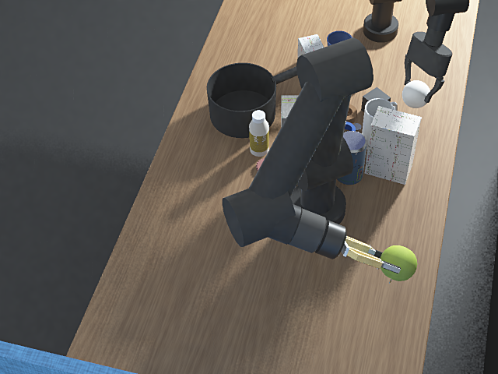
At what distance from the camera does the pot located at column 243, row 95 appear? 2.17 m.
How far is the bottle located at column 259, row 134 from me, looking through this camera? 1.98 m.
Tell me the distance from the viewpoint to the ball located at column 415, row 93. 2.01 m.
Could you figure out which of the point at column 413, row 14 and the box located at column 392, row 144 is farther away? The point at column 413, row 14.
Tell me how far into the scene the point at column 373, row 38 sits, measured from the camera. 2.28 m.
How far back from the lens is the point at column 75, row 283? 2.62 m.
What's the camera depth reading for the point at column 222, row 98? 2.16 m.
The box located at column 392, row 144 to the bottle located at column 259, row 134, how far? 0.31 m.
